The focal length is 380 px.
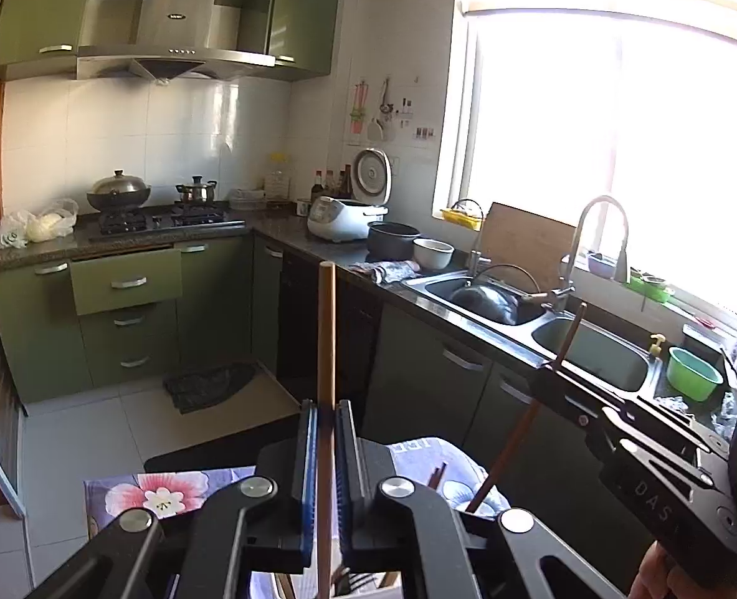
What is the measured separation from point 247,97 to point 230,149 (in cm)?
34.9

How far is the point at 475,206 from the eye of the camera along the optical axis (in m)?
1.631

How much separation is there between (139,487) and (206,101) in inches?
82.05

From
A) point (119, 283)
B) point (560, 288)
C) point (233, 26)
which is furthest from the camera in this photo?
point (233, 26)

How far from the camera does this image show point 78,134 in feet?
4.647

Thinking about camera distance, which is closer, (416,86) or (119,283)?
(119,283)

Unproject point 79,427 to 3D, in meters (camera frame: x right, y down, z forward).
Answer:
(-1.298, 0.577, 1.303)

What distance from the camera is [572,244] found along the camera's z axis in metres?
1.102

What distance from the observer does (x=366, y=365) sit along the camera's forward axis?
1283 millimetres

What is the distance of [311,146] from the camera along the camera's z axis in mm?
2124

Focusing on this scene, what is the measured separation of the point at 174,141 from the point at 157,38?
0.646 m

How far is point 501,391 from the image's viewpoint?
2.916 ft

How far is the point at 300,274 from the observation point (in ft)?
4.901

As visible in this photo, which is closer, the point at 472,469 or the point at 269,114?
the point at 472,469

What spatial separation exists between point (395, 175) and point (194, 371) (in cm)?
143.1

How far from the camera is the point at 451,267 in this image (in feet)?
4.822

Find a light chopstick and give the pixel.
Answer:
(325, 348)

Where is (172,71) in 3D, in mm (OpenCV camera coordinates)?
(-916, -1139, 1458)
